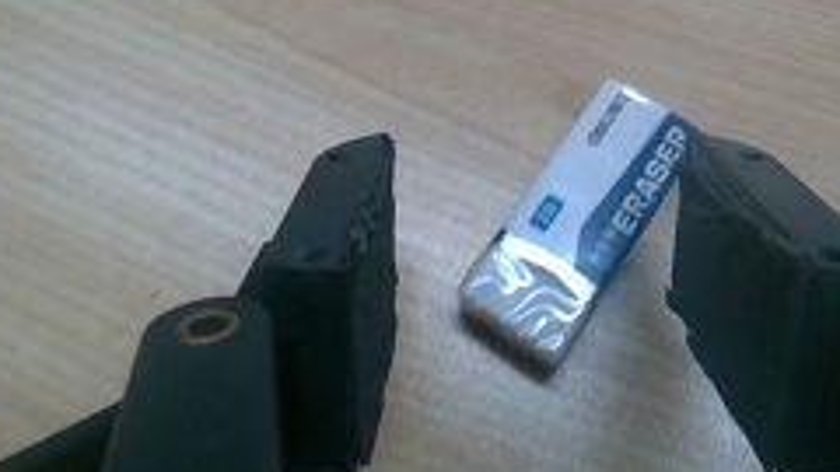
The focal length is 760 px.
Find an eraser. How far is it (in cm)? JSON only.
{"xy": [547, 263], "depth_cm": 11.0}
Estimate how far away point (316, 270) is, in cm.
7.0
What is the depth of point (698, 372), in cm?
11.4
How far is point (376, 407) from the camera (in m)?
0.08
